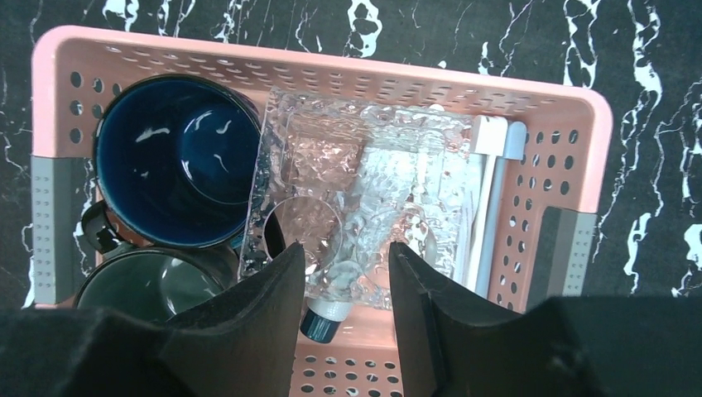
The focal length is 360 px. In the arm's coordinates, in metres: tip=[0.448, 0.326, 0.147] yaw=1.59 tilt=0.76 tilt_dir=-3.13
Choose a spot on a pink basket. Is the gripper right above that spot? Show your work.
Pink basket: pixel (88, 61)
Spot straight below the gripper: (337, 207)
Gap right in the picture ≈ -0.131 m
Gap up in the picture ≈ 0.089 m
Picture right, in the arm's axes = (cos(yaw), sin(yaw)) = (cos(1.59), sin(1.59)) = (-0.019, 1.000)
Picture up, in the arm's axes = (-sin(yaw), cos(yaw)) = (-1.000, -0.019)
Move = gap right × picture right + gap up × picture up = -0.131 × (-0.019, 1.000) + 0.089 × (-1.000, -0.019) = (-0.087, -0.133) m
Goal = tip + move = (0.448, 0.326) + (-0.087, -0.133) = (0.361, 0.193) m
Distance to move = √((-0.087)² + (-0.133)²) = 0.159 m
Lined up (within 0.02 m)? 0.159 ≥ 0.02, so no
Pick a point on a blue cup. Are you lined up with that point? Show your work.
Blue cup: pixel (179, 126)
Spot straight below the gripper: (337, 207)
Gap right in the picture ≈ -0.102 m
Gap up in the picture ≈ 0.058 m
Picture right, in the arm's axes = (cos(yaw), sin(yaw)) = (cos(1.59), sin(1.59)) = (-0.019, 1.000)
Picture up, in the arm's axes = (-sin(yaw), cos(yaw)) = (-1.000, -0.019)
Move = gap right × picture right + gap up × picture up = -0.102 × (-0.019, 1.000) + 0.058 × (-1.000, -0.019) = (-0.056, -0.103) m
Goal = tip + move = (0.448, 0.326) + (-0.056, -0.103) = (0.392, 0.223) m
Distance to move = √((-0.056)² + (-0.103)²) = 0.117 m
Lined up (within 0.02 m)? 0.117 ≥ 0.02, so no
